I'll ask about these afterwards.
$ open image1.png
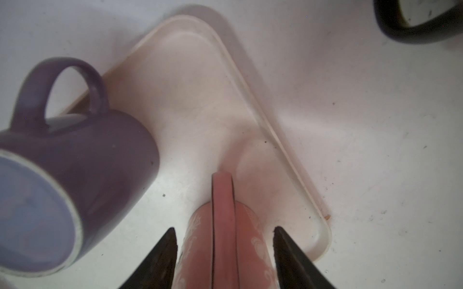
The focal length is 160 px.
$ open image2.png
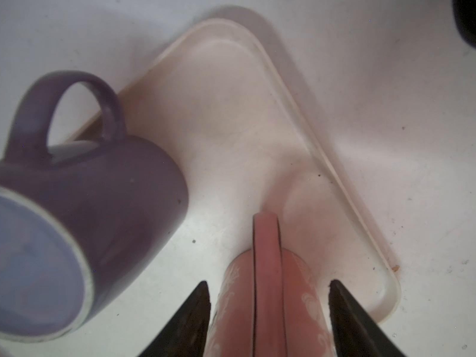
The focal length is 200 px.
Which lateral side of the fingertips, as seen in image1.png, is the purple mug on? left
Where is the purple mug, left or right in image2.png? left
